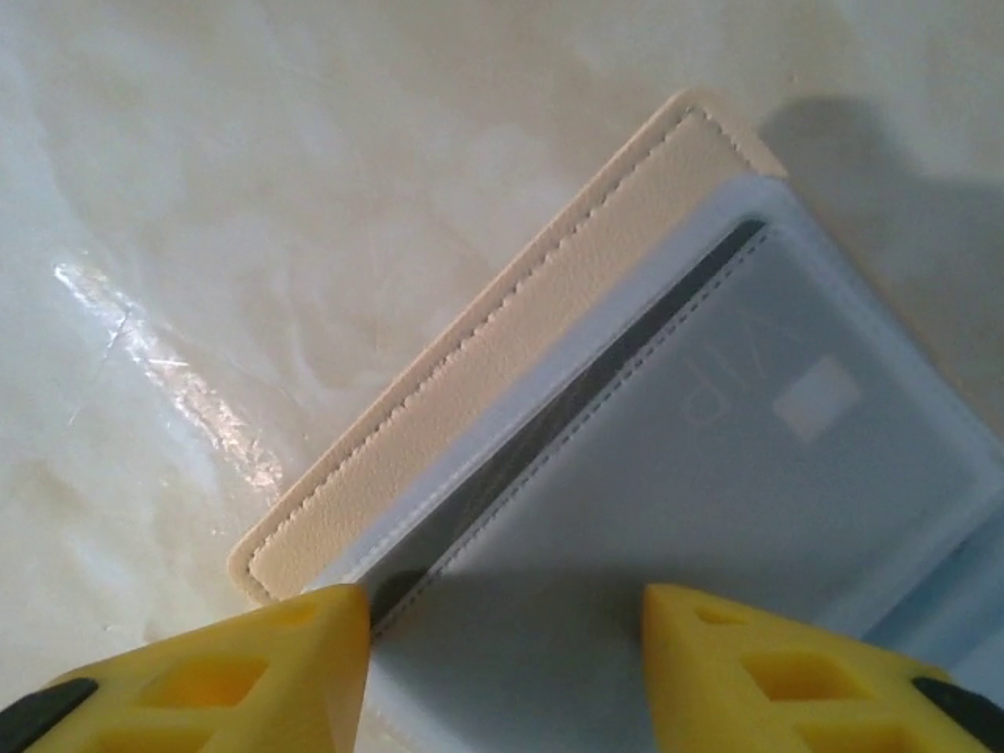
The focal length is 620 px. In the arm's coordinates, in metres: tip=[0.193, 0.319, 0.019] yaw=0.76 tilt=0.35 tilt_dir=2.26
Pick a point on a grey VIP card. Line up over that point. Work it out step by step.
Grey VIP card: pixel (753, 410)
Where the gripper would land: (506, 616)
Gap right in the image ≈ 0.037 m
Gap up in the image ≈ 0.031 m
Image right, in the arm's axes = (cos(yaw), sin(yaw)) = (cos(0.76), sin(0.76)) = (0.725, 0.689)
Image up, in the arm's axes = (-sin(yaw), cos(yaw)) = (-0.689, 0.725)
Move = gap right * image right + gap up * image up = 0.037 * (0.725, 0.689) + 0.031 * (-0.689, 0.725) = (0.005, 0.048) m
Goal = tip + move = (0.193, 0.319) + (0.005, 0.048) = (0.198, 0.367) m
Distance to move = sqrt(0.005^2 + 0.048^2) = 0.048 m
Already lined up (within 0.02 m)? 0.048 >= 0.02, so no
